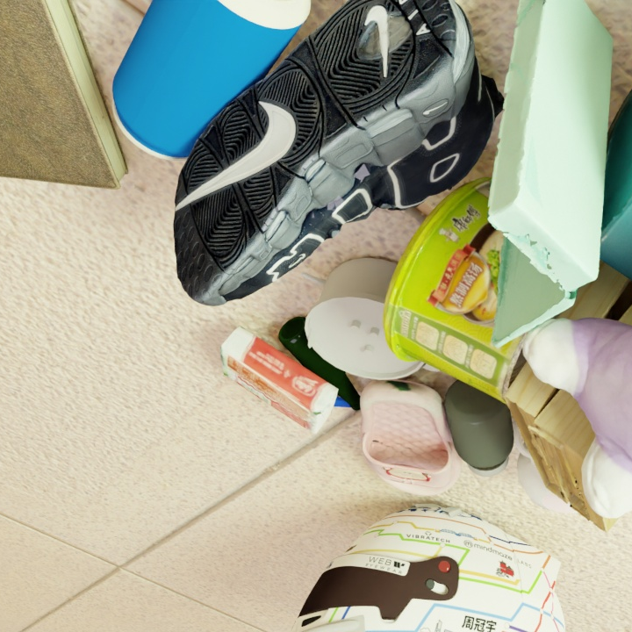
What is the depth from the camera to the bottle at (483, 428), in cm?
77.4
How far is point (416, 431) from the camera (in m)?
0.79
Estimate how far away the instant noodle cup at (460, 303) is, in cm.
55.6
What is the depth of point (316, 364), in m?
0.76
